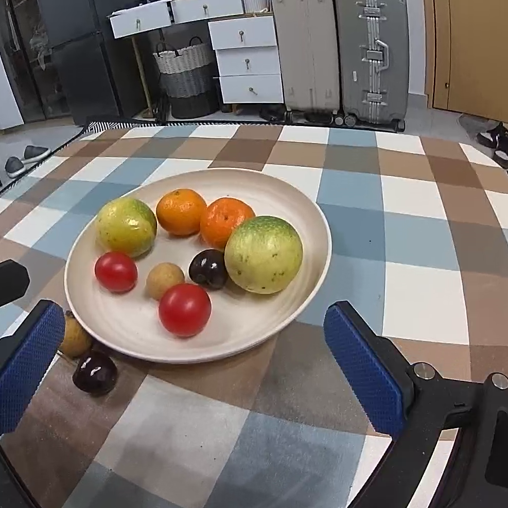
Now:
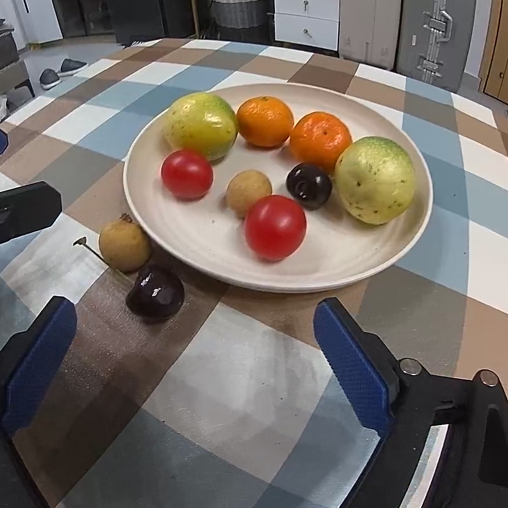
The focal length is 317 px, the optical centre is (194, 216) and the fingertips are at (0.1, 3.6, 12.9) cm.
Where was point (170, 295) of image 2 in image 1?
[104, 373]
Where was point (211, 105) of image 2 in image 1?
[128, 211]
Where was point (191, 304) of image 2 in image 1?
[125, 378]
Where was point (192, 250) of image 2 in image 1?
[122, 336]
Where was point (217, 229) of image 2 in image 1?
[144, 315]
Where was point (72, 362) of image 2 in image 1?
[41, 429]
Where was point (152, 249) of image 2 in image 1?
[91, 339]
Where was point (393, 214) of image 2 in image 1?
[285, 282]
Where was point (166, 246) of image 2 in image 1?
[98, 337]
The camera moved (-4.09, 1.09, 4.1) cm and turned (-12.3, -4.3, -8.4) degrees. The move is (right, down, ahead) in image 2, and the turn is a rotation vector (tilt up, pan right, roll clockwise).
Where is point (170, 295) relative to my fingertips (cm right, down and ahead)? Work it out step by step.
In image 1: (104, 373)
Lens distortion: too large to triangulate
Depth ≈ 15.2 cm
Right of the camera = (x - centre x) × depth / focal length = (170 - 194) × 15.2 / 317 = -1.2 cm
Down from the camera = (y - centre y) × depth / focal length = (295 - 216) × 15.2 / 317 = 3.8 cm
From the fingertips = (right, down, depth) - fingertips = (-1.2, 3.8, 15.2) - (0.1, 3.6, 12.9) = (-1.3, 0.2, 2.3) cm
Between the fingers? no
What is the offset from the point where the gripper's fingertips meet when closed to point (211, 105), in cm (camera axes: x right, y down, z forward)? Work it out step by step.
In image 1: (128, 211)
Lens distortion: small
Corrected for the turn = (128, 211) rotated by (12.3, 4.3, 8.4) degrees = (157, 134)
Parallax in x = 157 - 211 = -54 px
Pixels from centre = 157 - 194 = -37 px
Depth = (focal length × move right - pixels from centre × move ahead) / parallax = (317 × (-4.09) - (-37) × 4.1) / (-54) = (-1296.53 - (-151.7)) / (-54) = -1144.83 / (-54) = 21.2 cm
Right of the camera ≈ 1.2 cm
Down from the camera ≈ -7.8 cm
From the fingertips = (right, down, depth) - fingertips = (1.2, -7.8, 21.2) - (0.1, 3.6, 12.9) = (1.1, -11.4, 8.3) cm
Between the fingers? no
